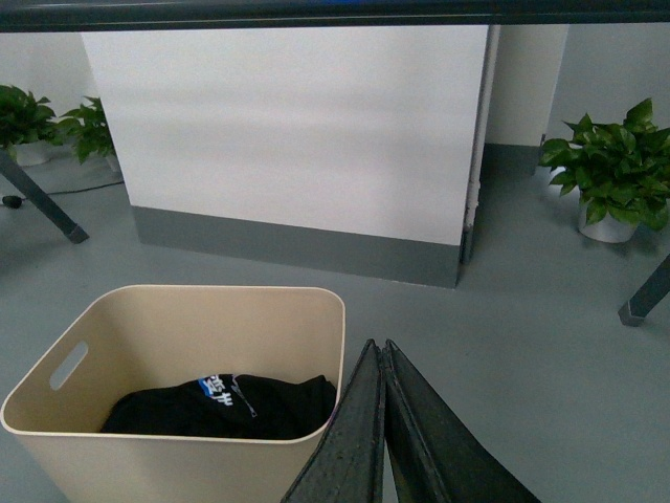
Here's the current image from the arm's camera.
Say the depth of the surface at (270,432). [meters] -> 0.583 meters
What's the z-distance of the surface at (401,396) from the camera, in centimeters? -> 7.9 centimeters
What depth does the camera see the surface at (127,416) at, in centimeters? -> 59.1 centimeters
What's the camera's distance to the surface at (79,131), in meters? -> 1.480 meters
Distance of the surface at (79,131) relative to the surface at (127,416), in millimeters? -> 1278 millimeters
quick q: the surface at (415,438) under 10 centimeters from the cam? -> yes
